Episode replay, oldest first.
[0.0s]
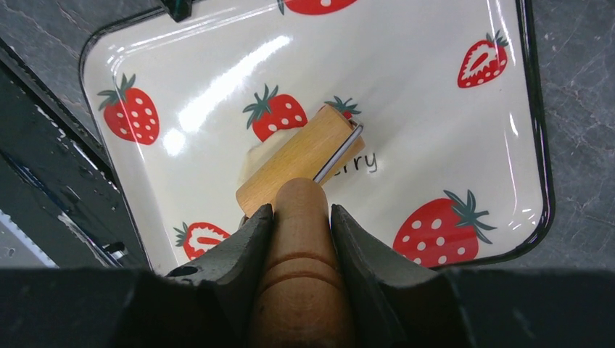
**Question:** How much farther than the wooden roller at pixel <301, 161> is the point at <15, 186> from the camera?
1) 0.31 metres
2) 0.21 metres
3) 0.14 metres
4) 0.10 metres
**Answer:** 4

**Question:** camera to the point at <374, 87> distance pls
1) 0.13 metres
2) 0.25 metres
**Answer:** 2

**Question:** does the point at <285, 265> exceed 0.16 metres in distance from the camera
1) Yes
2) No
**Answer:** 2

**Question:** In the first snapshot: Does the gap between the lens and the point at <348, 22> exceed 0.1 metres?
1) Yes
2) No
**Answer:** 1

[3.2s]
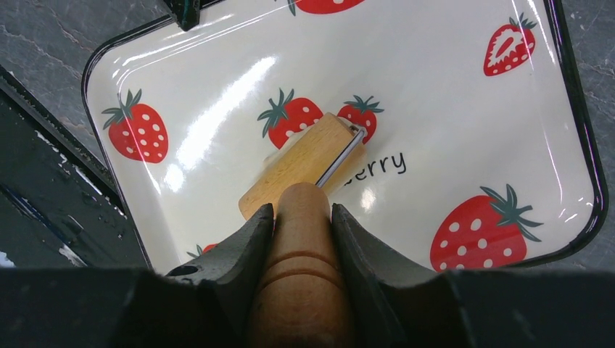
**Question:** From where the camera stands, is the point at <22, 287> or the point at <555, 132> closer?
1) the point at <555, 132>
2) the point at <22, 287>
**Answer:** 2

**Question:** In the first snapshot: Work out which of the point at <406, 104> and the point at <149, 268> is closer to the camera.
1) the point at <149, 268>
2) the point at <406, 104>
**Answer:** 2

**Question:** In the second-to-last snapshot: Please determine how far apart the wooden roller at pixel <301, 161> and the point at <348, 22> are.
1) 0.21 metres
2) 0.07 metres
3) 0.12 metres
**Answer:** 3

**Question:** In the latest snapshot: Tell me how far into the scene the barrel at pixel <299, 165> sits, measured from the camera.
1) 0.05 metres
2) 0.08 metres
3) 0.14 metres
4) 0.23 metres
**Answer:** 4

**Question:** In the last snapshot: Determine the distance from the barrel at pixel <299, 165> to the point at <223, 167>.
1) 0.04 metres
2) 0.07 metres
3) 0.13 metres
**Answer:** 2

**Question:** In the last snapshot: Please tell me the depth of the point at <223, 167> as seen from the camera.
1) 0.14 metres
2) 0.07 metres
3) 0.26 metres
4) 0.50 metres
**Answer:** 3

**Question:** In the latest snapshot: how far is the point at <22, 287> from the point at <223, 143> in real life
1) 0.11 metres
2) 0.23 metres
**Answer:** 2

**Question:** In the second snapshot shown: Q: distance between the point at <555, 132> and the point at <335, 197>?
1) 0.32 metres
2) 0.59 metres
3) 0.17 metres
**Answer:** 3

